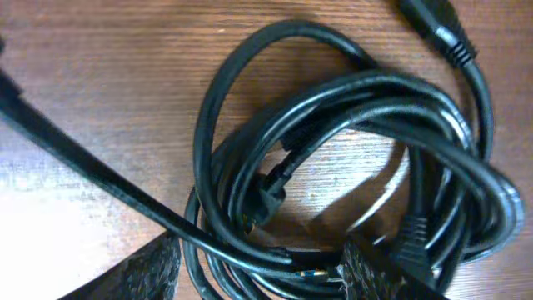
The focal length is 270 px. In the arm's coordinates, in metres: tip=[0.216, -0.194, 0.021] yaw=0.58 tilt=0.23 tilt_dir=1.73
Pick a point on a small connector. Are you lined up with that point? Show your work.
Small connector: at (266, 196)
Spot straight below the gripper: (260, 218)
Error right in the image ~ 0.002 m
Error up in the image ~ 0.011 m
Image right, in the arm's axes = (cos(yaw), sin(yaw)) = (cos(0.58), sin(0.58)) = (0.836, 0.548)
Image up, in the arm's axes = (-sin(yaw), cos(yaw)) = (-0.548, 0.836)
Move = error right * image right + error up * image up = 0.002 * (0.836, 0.548) + 0.011 * (-0.548, 0.836) = (-0.004, 0.010) m
Goal = tip + move = (0.216, -0.194) + (-0.004, 0.010) = (0.212, -0.184) m
Distance to move = sqrt((-0.004)**2 + 0.010**2) = 0.011 m
Lined up (within 0.02 m)? 0.011 < 0.02, so yes
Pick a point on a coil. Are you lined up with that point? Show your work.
Coil: at (333, 150)
Spot straight below the gripper: (260, 218)
Error right in the image ~ 0.034 m
Error up in the image ~ 0.027 m
Image right, in the arm's axes = (cos(yaw), sin(yaw)) = (cos(0.58), sin(0.58)) = (0.836, 0.548)
Image up, in the arm's axes = (-sin(yaw), cos(yaw)) = (-0.548, 0.836)
Move = error right * image right + error up * image up = 0.034 * (0.836, 0.548) + 0.027 * (-0.548, 0.836) = (0.014, 0.041) m
Goal = tip + move = (0.216, -0.194) + (0.014, 0.041) = (0.230, -0.153) m
Distance to move = sqrt(0.014**2 + 0.041**2) = 0.043 m
Lined up (within 0.02 m)? 0.043 >= 0.02, so no
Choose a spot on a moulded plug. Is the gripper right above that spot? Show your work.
Moulded plug: at (433, 26)
Spot straight below the gripper: (260, 218)
Error right in the image ~ 0.069 m
Error up in the image ~ 0.079 m
Image right, in the arm's axes = (cos(yaw), sin(yaw)) = (cos(0.58), sin(0.58)) = (0.836, 0.548)
Image up, in the arm's axes = (-sin(yaw), cos(yaw)) = (-0.548, 0.836)
Move = error right * image right + error up * image up = 0.069 * (0.836, 0.548) + 0.079 * (-0.548, 0.836) = (0.014, 0.104) m
Goal = tip + move = (0.216, -0.194) + (0.014, 0.104) = (0.230, -0.090) m
Distance to move = sqrt(0.014**2 + 0.104**2) = 0.105 m
Lined up (within 0.02 m)? 0.105 >= 0.02, so no
